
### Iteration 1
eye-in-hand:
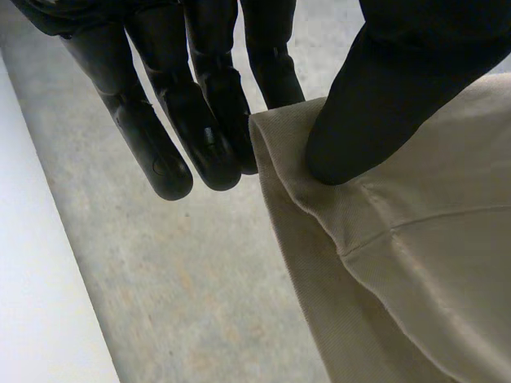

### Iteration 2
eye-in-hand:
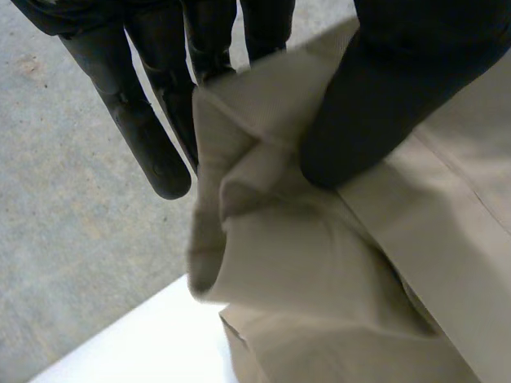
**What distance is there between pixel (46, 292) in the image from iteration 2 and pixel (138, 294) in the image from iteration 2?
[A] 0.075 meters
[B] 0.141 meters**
B

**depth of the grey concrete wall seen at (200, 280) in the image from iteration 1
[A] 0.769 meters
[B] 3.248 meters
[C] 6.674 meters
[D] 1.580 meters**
A

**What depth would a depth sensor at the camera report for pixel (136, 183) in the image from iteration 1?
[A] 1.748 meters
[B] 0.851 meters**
B

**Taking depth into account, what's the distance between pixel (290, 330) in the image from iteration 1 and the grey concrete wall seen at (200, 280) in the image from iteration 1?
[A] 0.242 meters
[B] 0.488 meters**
A

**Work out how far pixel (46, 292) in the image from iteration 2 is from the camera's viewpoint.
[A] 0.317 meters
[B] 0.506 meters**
B

